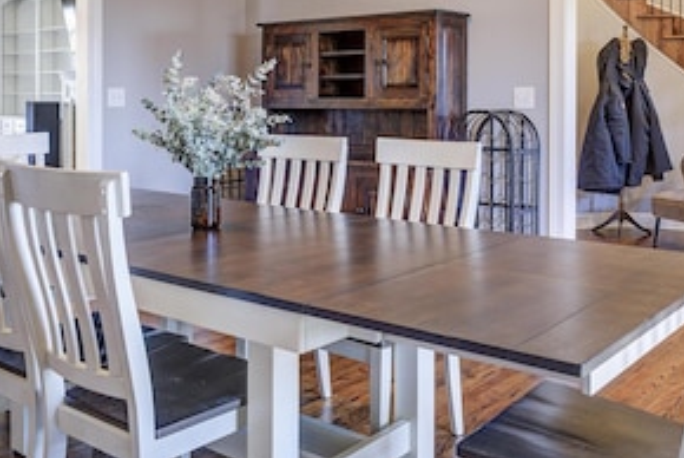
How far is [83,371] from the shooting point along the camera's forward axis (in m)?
1.78

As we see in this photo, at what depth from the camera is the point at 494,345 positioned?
1292mm

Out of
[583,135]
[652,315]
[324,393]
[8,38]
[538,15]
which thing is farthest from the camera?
[8,38]

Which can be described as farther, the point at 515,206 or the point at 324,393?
the point at 515,206

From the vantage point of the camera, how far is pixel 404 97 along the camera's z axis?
4.19 m

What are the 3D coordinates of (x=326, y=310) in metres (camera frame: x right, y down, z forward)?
(-0.03, 0.15, 1.52)

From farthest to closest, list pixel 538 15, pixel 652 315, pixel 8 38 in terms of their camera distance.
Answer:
pixel 8 38, pixel 538 15, pixel 652 315

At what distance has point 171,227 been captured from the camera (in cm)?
246

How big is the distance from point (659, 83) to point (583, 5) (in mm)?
924

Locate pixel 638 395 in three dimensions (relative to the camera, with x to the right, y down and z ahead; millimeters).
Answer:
(1145, 632, 3077)

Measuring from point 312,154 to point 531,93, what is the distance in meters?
1.48

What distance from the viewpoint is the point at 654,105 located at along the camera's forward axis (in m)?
6.44

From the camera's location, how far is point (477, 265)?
191 cm

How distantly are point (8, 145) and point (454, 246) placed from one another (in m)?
2.00

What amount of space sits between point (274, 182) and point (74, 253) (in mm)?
1648

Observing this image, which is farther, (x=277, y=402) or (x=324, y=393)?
(x=324, y=393)

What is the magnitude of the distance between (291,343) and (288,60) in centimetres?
332

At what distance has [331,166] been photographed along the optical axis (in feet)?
10.2

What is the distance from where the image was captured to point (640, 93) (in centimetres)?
585

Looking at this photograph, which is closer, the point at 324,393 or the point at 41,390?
the point at 41,390

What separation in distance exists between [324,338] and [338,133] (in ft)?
10.6

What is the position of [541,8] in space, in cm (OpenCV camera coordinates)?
(103, -114, 390)

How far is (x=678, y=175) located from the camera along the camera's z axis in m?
6.63
